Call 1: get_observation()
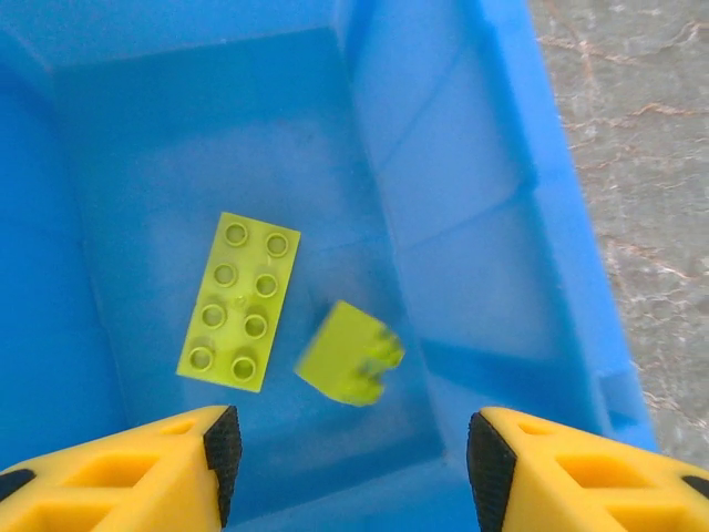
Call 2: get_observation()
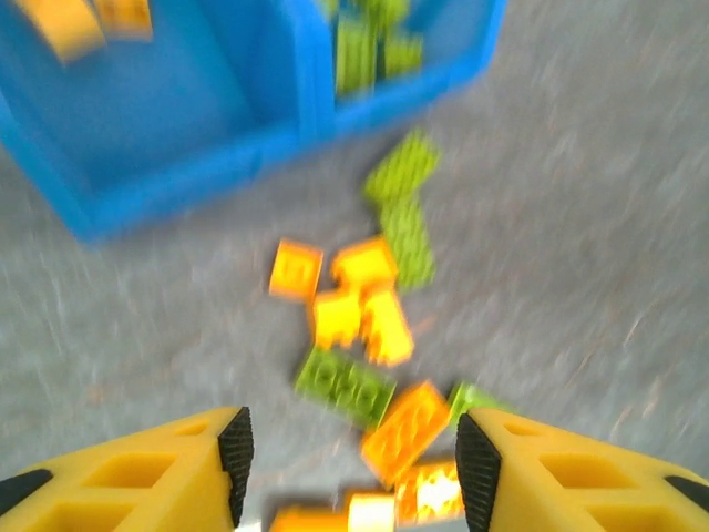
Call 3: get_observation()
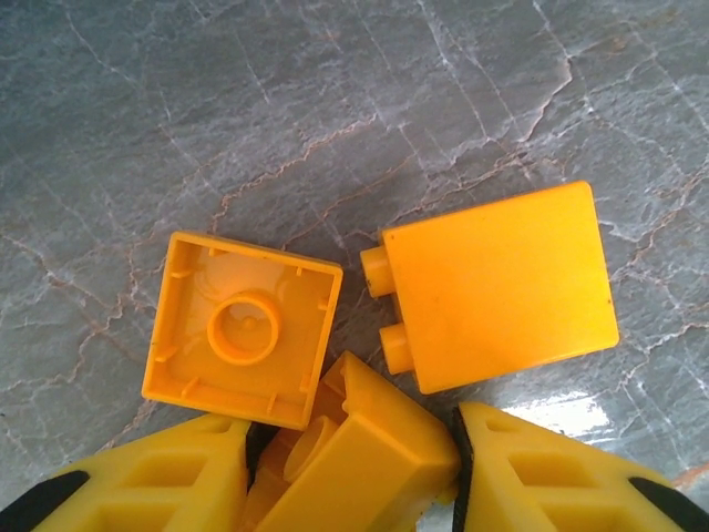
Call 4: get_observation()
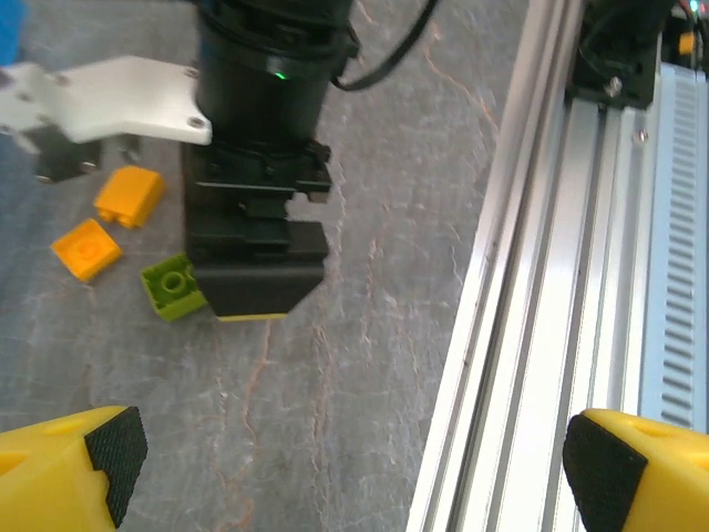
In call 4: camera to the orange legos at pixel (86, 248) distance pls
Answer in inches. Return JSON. {"estimate_in": 11.3}
